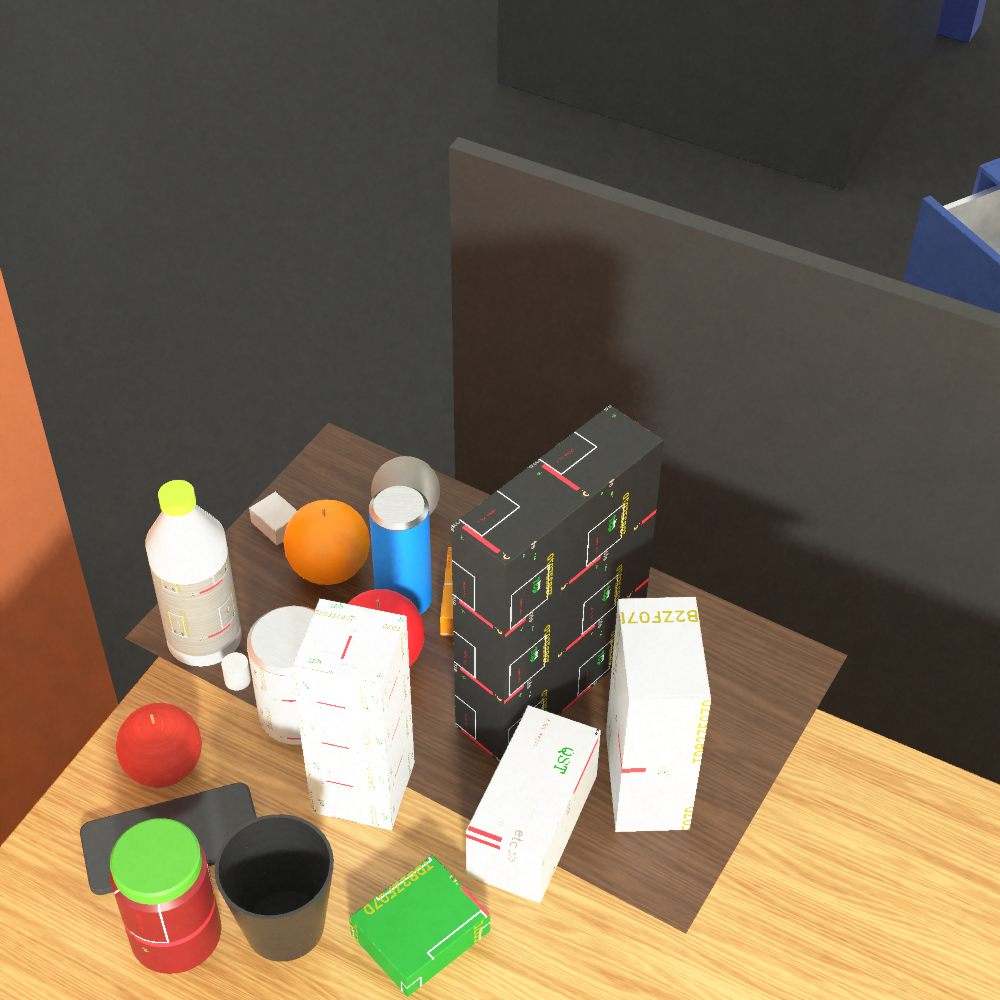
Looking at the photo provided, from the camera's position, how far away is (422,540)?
1.521m

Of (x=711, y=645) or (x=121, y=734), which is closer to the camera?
(x=121, y=734)

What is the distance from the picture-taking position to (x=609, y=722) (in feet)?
4.832

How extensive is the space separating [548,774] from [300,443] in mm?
1471

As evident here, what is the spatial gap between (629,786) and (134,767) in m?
0.412

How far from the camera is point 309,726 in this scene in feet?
4.447

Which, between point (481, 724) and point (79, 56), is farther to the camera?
point (79, 56)

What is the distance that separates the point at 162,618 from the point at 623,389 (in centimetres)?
60.2

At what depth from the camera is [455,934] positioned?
1346mm

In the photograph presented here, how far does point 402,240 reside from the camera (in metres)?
3.137

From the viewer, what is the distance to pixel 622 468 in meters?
1.356

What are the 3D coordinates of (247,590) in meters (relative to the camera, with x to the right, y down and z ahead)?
(-0.238, 0.085, 1.617)

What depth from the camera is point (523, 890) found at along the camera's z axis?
139.2 centimetres

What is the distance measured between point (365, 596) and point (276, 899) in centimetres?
27.9

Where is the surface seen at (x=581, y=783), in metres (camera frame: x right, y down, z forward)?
(0.067, 0.234, 1.415)

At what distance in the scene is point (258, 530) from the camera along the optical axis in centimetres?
166.7

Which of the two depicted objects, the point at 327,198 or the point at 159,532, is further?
the point at 327,198
